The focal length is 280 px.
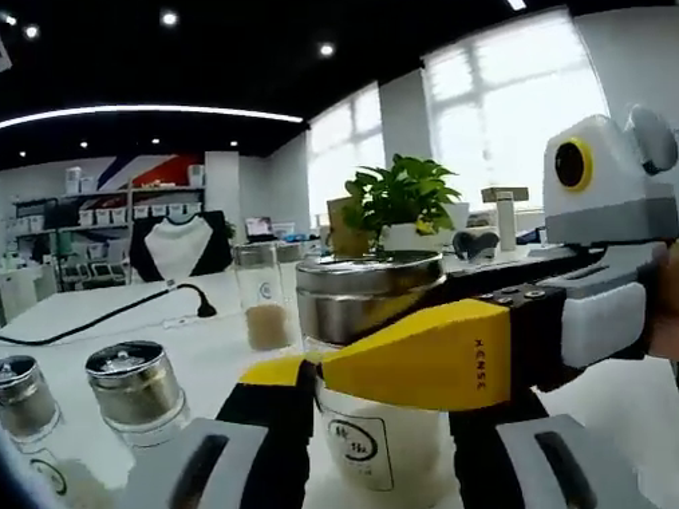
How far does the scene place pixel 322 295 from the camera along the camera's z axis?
3.44 inches

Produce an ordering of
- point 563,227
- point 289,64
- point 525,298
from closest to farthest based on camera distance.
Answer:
point 525,298 → point 563,227 → point 289,64

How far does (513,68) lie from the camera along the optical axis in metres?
1.700

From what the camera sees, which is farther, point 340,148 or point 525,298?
point 340,148

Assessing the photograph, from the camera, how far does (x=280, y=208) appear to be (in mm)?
5230

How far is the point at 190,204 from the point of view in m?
4.495

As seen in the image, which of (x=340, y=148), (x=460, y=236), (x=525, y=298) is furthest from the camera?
(x=340, y=148)

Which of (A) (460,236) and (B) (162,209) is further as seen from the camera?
(B) (162,209)

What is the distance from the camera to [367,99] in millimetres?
3176

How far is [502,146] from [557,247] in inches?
94.92

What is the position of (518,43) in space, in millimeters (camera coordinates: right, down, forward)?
(1507, -1860, 1572)

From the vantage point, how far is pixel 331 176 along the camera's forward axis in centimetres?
393.2

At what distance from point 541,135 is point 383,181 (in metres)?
1.779

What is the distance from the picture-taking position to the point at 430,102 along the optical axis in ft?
8.071

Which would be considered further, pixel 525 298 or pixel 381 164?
pixel 381 164

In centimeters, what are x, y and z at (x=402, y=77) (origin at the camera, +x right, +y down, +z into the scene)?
(64.2, -197.4, 263.5)

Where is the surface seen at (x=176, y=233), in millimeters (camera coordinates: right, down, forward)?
(-703, -74, 1058)

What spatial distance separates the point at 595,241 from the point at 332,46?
3010 mm

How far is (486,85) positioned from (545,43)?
73.1cm

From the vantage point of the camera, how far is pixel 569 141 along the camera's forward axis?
9.3cm

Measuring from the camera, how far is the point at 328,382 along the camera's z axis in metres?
0.066

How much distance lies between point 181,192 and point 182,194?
59mm

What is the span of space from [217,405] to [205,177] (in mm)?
5242
